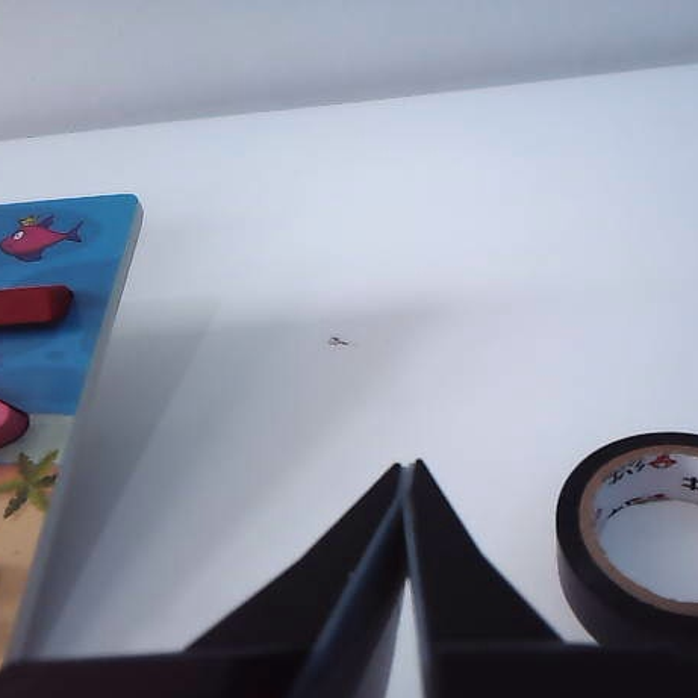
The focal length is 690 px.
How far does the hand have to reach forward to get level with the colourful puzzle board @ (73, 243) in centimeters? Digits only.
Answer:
12.7
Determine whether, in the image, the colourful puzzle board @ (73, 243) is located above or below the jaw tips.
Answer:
above
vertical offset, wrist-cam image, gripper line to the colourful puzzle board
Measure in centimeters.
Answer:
1.5 up
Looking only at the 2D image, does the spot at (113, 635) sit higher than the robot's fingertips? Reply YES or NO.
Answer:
NO
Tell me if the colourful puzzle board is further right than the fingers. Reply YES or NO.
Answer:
NO
